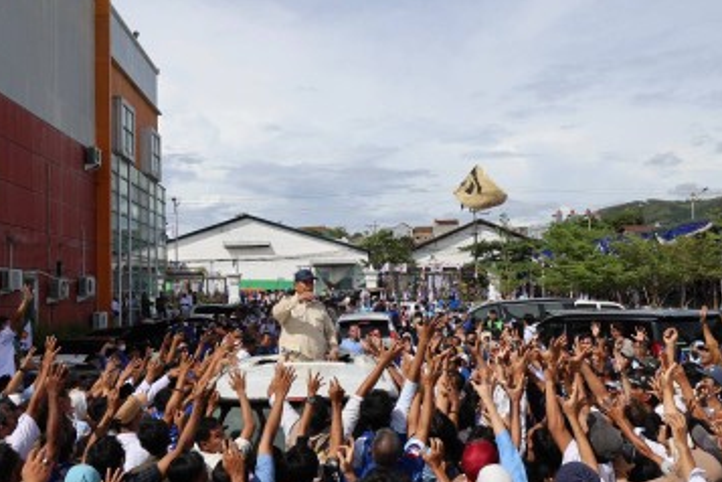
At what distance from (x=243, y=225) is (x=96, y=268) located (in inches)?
1529

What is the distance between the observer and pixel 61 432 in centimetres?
458

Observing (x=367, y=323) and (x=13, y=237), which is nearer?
(x=367, y=323)

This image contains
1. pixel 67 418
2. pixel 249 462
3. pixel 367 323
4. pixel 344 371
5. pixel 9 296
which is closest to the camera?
pixel 249 462

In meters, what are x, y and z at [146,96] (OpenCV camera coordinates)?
(-8.62, -5.80, 32.70)

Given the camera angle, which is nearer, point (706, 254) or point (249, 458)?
point (249, 458)

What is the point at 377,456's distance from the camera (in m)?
4.16

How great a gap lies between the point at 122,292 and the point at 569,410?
84.4ft

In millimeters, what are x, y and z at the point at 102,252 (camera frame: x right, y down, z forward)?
(-8463, 368, 26523)

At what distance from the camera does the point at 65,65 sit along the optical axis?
75.6ft

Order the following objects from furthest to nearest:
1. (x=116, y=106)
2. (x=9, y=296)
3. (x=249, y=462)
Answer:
(x=116, y=106)
(x=9, y=296)
(x=249, y=462)

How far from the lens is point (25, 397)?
21.8ft

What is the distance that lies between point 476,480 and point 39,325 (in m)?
18.7

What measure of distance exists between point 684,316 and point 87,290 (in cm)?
1730

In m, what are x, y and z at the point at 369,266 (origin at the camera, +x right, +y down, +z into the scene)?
(0.61, 2.07, 66.67)

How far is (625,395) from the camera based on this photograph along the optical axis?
611cm

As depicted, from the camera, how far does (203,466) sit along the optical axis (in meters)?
3.58

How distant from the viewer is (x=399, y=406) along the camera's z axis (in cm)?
550

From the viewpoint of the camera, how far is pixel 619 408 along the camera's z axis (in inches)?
218

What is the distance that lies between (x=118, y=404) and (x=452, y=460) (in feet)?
8.58

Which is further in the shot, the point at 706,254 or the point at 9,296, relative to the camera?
the point at 706,254

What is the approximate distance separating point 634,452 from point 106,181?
24349mm

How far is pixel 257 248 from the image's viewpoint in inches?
2498
